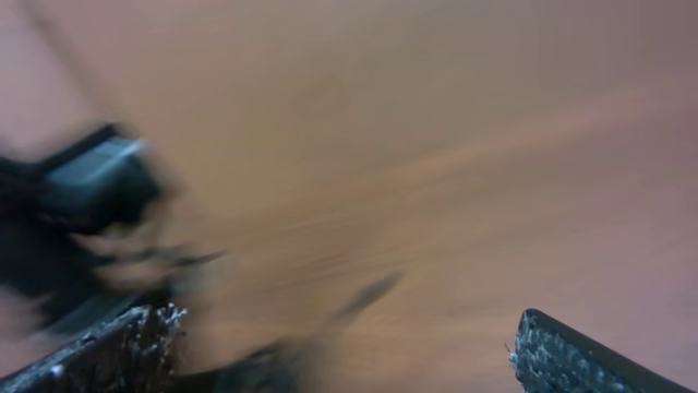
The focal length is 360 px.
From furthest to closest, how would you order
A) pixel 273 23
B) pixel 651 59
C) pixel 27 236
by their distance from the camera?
1. pixel 273 23
2. pixel 651 59
3. pixel 27 236

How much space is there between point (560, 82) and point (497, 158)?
15.0 centimetres

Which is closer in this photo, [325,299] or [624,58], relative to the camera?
[325,299]

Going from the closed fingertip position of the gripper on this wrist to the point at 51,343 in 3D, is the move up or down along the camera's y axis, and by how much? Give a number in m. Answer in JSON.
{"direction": "down", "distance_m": 0.060}

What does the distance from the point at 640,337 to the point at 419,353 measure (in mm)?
153

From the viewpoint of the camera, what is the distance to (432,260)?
15.33 inches

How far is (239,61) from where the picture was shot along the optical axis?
0.71 meters

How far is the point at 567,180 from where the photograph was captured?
1.262ft

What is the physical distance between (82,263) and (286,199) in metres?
0.59

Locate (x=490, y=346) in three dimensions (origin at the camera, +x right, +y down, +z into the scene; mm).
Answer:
(112, 118, 272)

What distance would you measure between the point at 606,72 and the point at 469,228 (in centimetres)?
31.1

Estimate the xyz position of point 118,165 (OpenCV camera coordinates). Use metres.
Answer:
(-0.148, -0.019, 0.228)

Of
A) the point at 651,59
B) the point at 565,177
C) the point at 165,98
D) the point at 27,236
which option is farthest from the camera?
the point at 165,98

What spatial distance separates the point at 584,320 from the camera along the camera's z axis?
0.828 feet

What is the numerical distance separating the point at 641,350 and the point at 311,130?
61.7 cm

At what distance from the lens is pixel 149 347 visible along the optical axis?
8.8 cm

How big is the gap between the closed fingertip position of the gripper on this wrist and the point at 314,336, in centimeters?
31.3

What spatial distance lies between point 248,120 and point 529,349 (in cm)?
77.1

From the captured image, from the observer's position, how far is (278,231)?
2.229ft

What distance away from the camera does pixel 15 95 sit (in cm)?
85.5

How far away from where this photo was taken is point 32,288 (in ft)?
0.70

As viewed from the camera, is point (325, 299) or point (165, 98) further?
point (165, 98)

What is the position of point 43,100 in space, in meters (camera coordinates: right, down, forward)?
(-0.771, -0.238, 0.893)

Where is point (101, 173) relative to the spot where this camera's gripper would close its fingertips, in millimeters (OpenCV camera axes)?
(-156, -49, 129)

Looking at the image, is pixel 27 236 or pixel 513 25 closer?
pixel 27 236

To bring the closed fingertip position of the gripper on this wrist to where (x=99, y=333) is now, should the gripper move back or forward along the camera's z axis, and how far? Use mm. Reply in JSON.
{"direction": "back", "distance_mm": 21}

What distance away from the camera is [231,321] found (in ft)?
1.62
